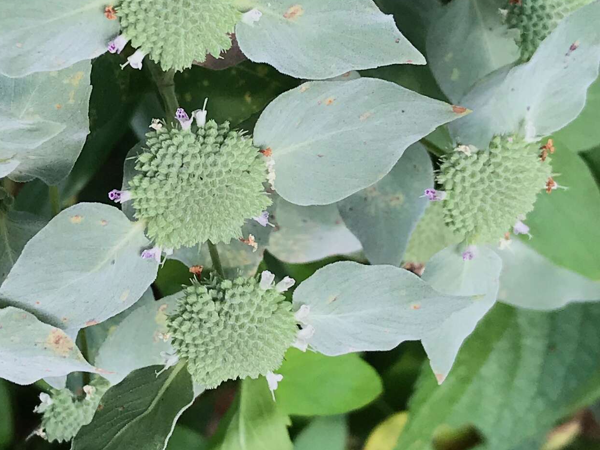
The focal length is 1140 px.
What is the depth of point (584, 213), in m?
0.16
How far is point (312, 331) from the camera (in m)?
0.14
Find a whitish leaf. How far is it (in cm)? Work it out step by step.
Pixel: (341, 135)
Edge pixels: (272, 157), (450, 105)
Size in the image = sqrt((450 - 272)**2 + (157 - 105)**2) = 185 px
Actual size ~ 2.1 cm
Distance from the camera = focal length * actual size / size in the image = 1140 * 2.1 / 185 = 12.9 cm
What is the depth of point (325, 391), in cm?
17.1
